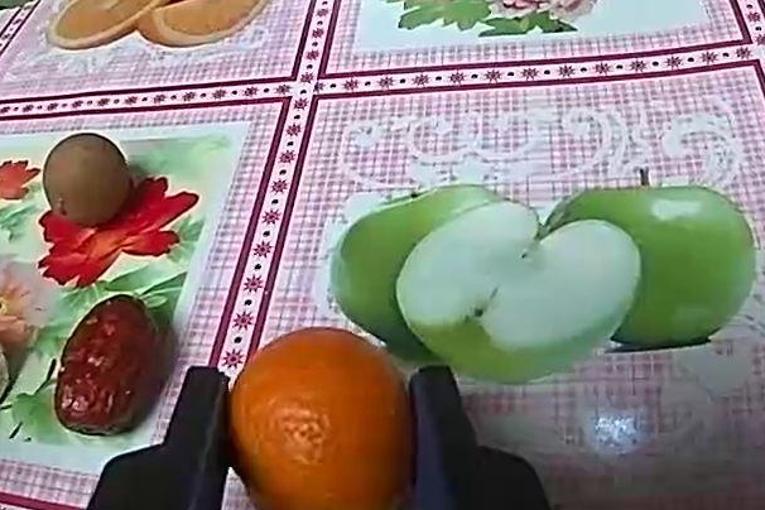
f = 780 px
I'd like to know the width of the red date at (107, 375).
2 cm
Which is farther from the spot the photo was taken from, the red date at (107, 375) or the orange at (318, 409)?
the red date
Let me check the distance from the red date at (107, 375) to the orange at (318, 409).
6 cm
